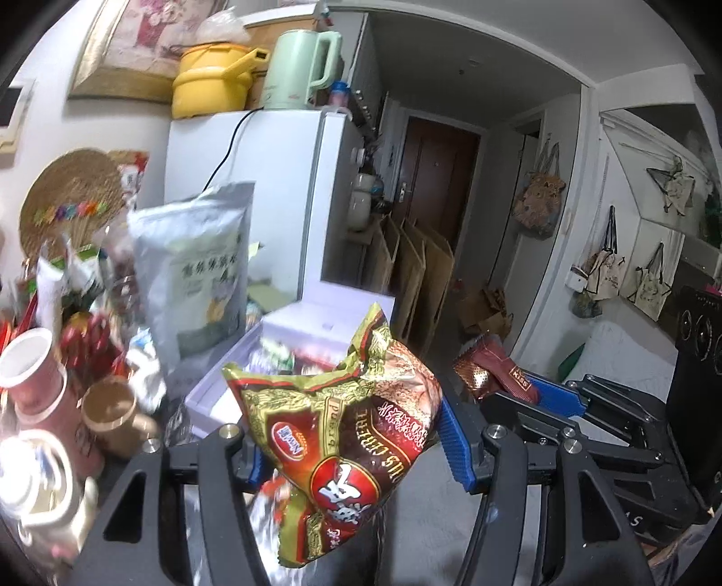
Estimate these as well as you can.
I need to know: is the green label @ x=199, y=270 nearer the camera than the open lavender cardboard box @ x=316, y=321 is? yep
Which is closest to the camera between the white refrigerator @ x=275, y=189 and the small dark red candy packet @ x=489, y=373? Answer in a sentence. The closer one is the small dark red candy packet.
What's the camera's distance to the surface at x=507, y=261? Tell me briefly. 227.3 centimeters, roughly.
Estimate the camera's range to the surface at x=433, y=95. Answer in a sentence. The depth is 201.8 centimeters.
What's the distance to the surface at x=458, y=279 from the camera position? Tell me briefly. 306.9 centimeters.
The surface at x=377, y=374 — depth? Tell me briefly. About 8.9 centimeters from the camera.
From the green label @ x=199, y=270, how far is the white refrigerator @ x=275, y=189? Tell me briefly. Around 35.8 centimeters, point to point.
